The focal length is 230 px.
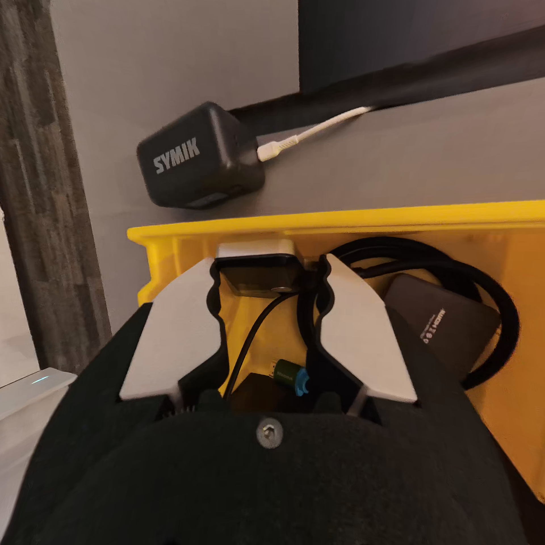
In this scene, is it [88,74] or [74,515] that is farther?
[88,74]

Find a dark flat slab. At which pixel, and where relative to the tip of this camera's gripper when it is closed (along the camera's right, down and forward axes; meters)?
(413, 38), offset (0.087, -0.134, -0.005)

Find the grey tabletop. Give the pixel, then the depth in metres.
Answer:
(383, 165), 0.159 metres

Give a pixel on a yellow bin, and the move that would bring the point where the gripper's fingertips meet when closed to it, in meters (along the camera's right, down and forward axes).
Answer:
[295, 224], offset (0.010, -0.010, -0.056)

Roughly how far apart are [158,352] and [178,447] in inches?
1.20

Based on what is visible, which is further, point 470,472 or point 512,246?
point 512,246

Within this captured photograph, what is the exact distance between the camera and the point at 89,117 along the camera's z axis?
9.87 inches

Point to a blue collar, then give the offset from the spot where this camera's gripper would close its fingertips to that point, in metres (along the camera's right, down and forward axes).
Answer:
(301, 383), offset (0.022, 0.087, 0.018)

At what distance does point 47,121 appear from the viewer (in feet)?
4.54

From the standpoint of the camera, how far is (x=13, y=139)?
5.083 feet

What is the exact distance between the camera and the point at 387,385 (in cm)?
6.3

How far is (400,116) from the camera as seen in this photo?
150 millimetres

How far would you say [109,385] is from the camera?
0.06 m

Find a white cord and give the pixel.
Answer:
(306,134)

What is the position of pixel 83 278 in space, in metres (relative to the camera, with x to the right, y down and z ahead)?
(-1.268, 0.037, 1.538)

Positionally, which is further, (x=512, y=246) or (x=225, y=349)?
(x=512, y=246)

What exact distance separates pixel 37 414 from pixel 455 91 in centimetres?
276.1

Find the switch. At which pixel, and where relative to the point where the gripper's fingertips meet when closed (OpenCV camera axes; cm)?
(436, 330), offset (10.6, 4.5, 0.1)

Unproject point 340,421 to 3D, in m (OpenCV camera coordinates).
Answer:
(0.015, 0.034, 0.051)

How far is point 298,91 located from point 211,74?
80mm

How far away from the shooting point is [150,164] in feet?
0.53

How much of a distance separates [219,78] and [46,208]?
2.04 meters

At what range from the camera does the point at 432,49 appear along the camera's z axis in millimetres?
137
